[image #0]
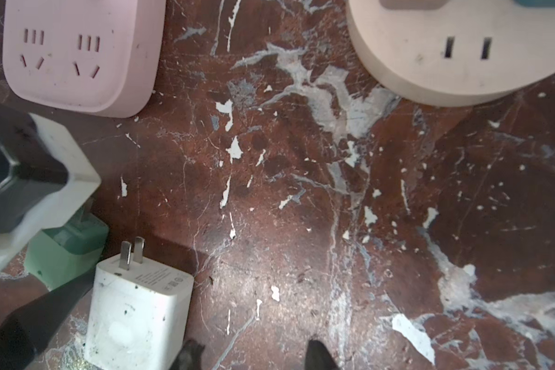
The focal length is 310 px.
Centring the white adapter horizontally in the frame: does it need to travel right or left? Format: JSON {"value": "right"}
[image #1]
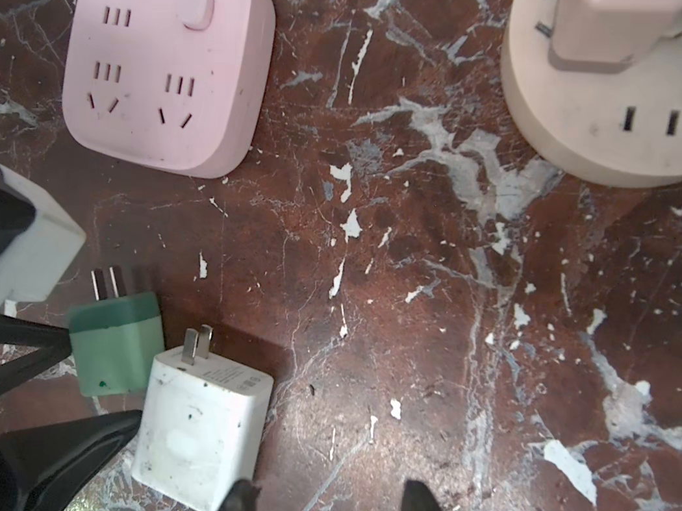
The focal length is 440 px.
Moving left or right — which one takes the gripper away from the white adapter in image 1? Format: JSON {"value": "right"}
